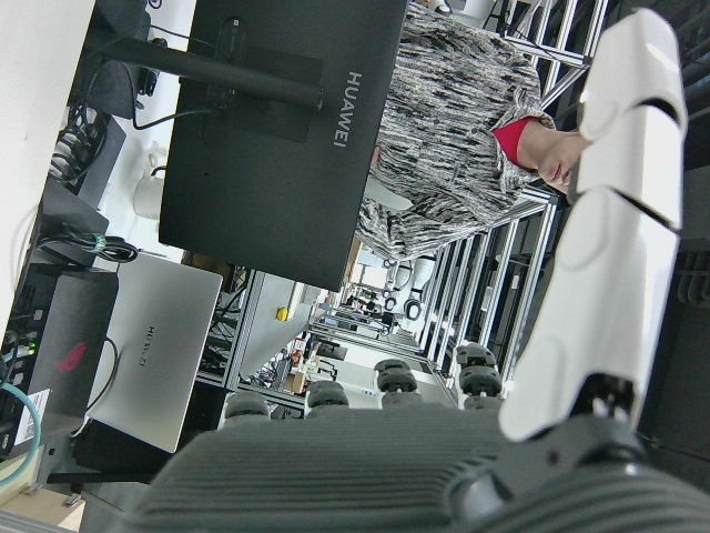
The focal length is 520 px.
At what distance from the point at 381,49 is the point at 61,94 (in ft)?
1.359

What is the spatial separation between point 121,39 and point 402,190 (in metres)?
0.838

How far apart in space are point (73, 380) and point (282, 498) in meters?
0.844

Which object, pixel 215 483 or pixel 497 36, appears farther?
pixel 497 36

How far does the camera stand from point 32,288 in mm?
685

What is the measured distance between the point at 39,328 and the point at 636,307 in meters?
0.769

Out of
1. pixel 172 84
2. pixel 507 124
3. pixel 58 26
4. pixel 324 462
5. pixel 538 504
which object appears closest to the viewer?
pixel 538 504

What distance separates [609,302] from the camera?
82 millimetres

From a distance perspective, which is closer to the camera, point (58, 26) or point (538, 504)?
point (538, 504)

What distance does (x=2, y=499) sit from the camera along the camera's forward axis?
0.735 meters

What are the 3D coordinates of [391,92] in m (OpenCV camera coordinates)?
(0.085, -0.433, 1.254)

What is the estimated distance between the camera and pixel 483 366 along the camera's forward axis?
0.626ft

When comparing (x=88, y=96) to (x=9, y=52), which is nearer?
(x=9, y=52)

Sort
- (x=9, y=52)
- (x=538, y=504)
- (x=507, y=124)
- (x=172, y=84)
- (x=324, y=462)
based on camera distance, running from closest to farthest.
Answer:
(x=538, y=504) → (x=324, y=462) → (x=9, y=52) → (x=172, y=84) → (x=507, y=124)

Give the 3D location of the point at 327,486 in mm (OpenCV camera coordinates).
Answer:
(-5, 36, 86)

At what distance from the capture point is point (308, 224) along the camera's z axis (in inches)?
30.51

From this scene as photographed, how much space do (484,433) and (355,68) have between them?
28.20 inches

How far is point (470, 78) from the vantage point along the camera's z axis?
1.287 metres

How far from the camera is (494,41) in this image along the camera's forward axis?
1320 mm

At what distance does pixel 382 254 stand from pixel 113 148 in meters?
0.775

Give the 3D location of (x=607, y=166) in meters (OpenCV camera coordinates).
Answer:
(0.048, -0.020, 0.097)

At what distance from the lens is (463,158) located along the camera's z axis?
1325 millimetres

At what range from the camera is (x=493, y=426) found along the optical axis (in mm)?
98
